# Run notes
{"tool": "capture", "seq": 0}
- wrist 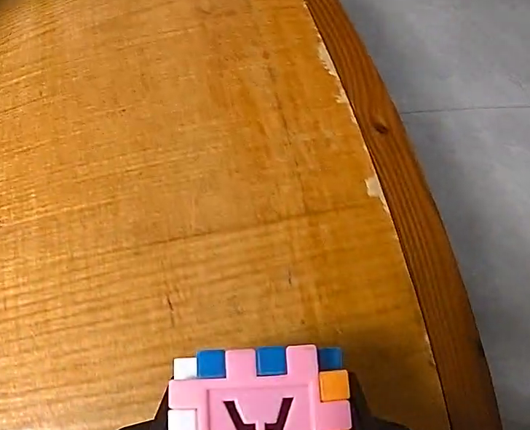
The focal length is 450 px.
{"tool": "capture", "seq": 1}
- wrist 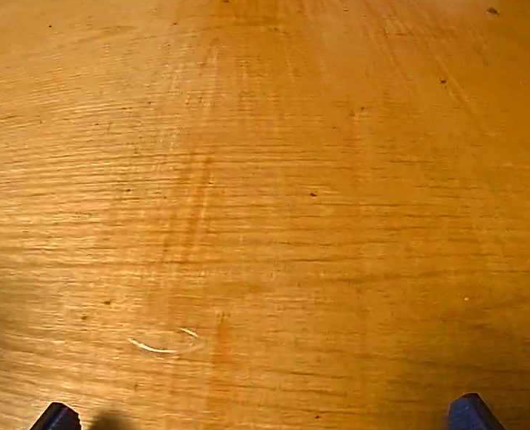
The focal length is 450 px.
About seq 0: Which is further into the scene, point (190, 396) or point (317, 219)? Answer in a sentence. Point (317, 219) is the farther one.
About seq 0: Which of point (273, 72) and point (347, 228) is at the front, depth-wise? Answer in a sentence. The closer one is point (347, 228).
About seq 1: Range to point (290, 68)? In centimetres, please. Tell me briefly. 21.9 centimetres.
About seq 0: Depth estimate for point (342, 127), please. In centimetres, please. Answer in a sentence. It's about 16.2 centimetres away.
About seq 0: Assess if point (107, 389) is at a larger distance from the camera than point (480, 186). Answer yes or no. no
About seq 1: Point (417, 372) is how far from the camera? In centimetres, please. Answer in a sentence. It's roughly 11.4 centimetres from the lens.
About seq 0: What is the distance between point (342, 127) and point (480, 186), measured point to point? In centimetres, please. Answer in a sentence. They're about 59.5 centimetres apart.
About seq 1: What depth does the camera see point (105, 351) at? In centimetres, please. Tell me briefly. Around 12.1 centimetres.
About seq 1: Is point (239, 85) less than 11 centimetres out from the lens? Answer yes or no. no
